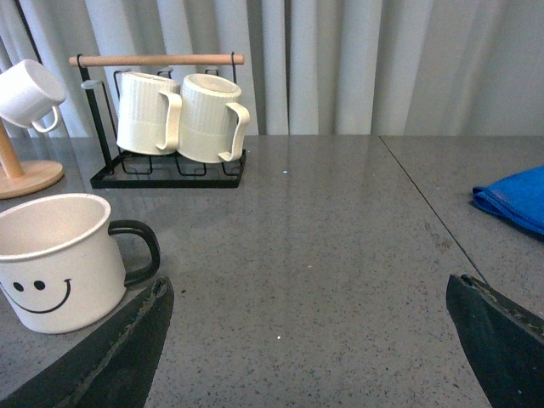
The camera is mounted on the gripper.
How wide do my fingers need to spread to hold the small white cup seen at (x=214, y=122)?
Around 8.8 centimeters across.

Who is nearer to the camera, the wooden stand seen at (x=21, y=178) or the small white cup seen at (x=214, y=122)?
The small white cup sits closer.

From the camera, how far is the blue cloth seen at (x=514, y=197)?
Somewhere near 42.9 centimeters.

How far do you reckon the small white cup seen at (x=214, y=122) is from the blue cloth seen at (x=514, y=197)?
roughly 39.5 centimeters

